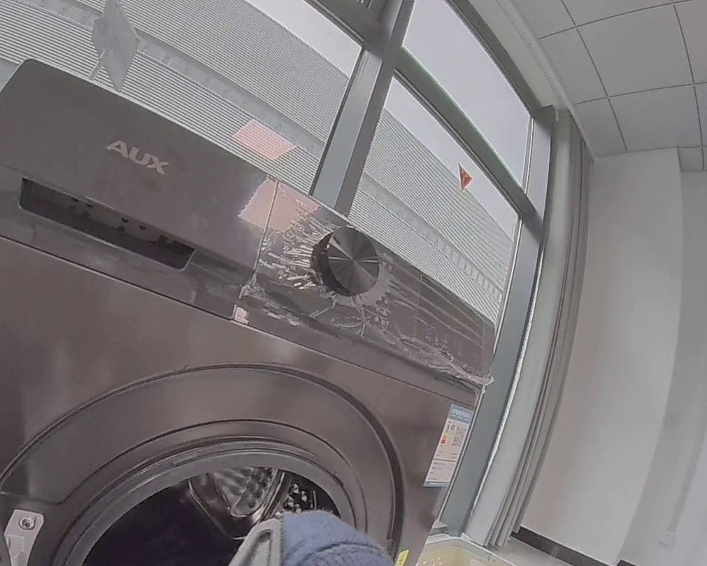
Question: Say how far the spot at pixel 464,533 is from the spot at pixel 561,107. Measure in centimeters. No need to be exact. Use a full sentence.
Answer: In the real scene, the spot at pixel 464,533 and the spot at pixel 561,107 are separated by 292 centimeters, point to point.

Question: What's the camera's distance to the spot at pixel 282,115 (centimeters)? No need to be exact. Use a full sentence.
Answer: The camera sees the spot at pixel 282,115 at a depth of 120 centimeters.

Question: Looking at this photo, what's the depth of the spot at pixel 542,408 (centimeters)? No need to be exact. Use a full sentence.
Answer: Measured from the camera, the spot at pixel 542,408 is 202 centimeters away.

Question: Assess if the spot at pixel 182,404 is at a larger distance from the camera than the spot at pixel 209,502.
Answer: nope

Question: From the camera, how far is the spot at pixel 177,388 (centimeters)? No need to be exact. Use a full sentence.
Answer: Along the camera's viewing axis, the spot at pixel 177,388 is 23 centimeters out.

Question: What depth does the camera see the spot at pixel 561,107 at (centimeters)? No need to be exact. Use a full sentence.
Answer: Seen from the camera, the spot at pixel 561,107 lies at a depth of 244 centimeters.

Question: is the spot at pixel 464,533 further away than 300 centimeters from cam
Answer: nope

